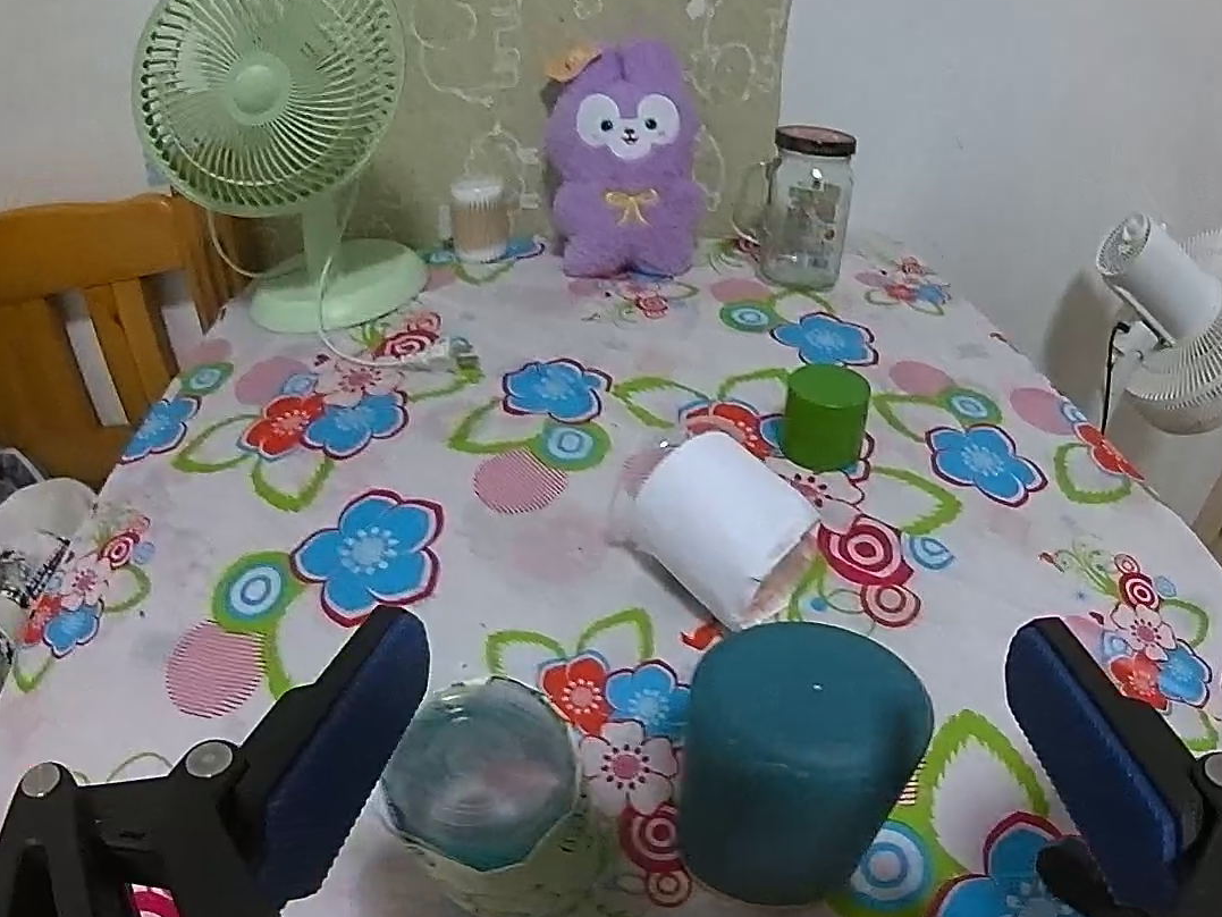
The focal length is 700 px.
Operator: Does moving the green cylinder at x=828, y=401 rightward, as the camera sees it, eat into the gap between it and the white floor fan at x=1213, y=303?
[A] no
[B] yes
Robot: [B]
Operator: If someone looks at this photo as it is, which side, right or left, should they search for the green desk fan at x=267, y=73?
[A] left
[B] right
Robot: [A]
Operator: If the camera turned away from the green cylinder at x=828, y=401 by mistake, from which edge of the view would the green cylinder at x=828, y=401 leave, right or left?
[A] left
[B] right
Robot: [B]
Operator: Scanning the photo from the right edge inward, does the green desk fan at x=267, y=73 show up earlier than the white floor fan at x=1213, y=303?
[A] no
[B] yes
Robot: [A]
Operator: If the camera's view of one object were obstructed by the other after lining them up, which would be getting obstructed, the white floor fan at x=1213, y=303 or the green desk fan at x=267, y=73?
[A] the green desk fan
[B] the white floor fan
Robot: [B]
